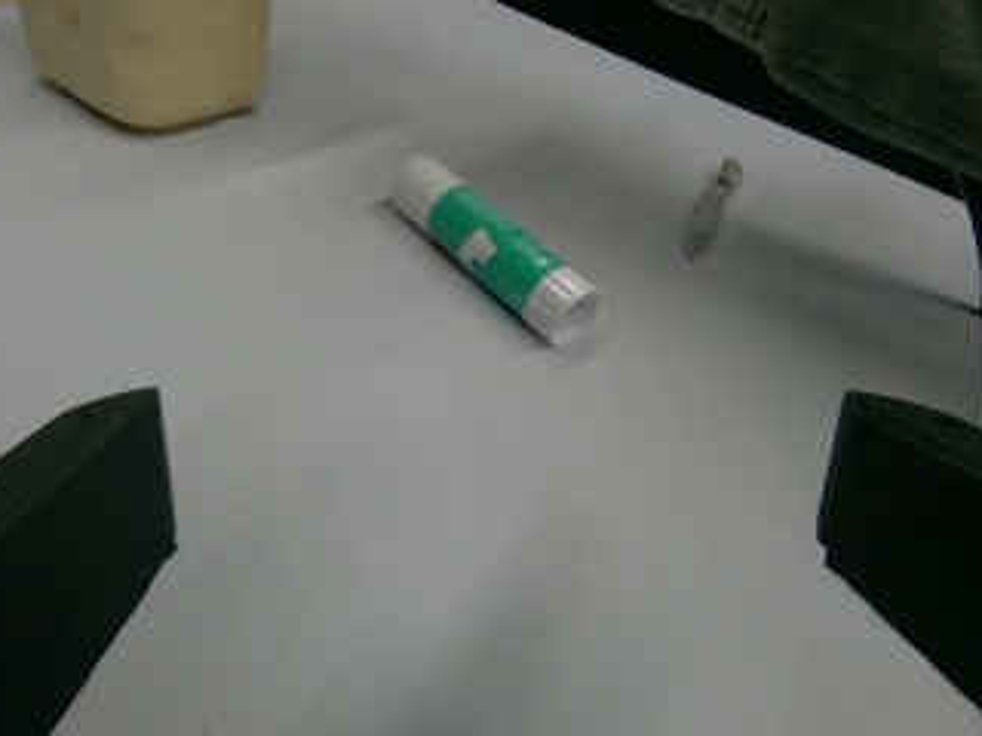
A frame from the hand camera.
The glue stick at x=550, y=299 has a depth from the camera of 23 centimetres.
Looking through the camera, the beige cup at x=158, y=59 is about 26 centimetres away.
